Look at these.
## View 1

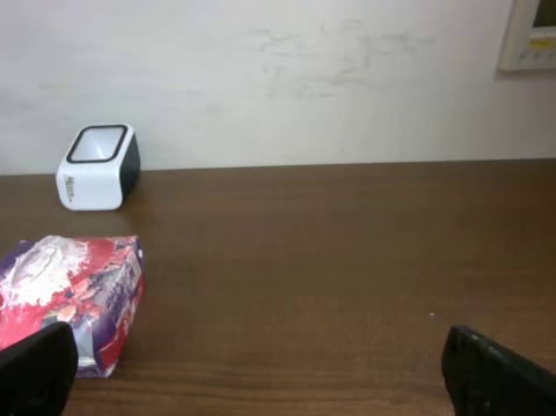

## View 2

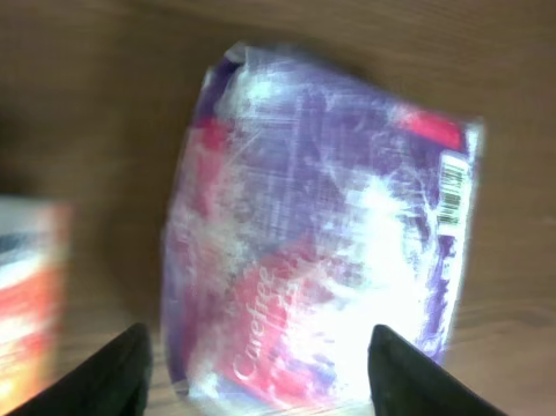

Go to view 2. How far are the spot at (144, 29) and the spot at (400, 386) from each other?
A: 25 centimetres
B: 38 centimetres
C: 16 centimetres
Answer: C: 16 centimetres
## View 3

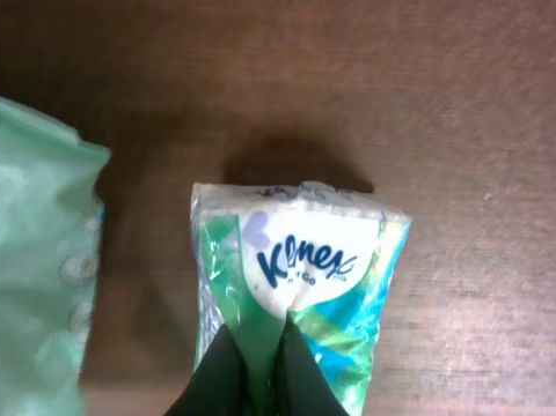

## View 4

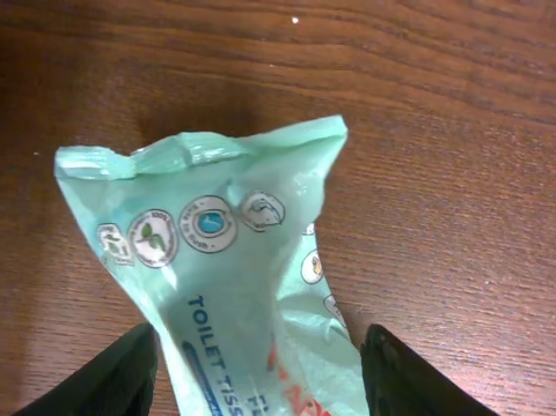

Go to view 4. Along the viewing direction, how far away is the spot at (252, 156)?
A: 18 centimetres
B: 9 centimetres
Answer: B: 9 centimetres
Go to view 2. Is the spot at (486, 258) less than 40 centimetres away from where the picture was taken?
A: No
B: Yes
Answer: B: Yes
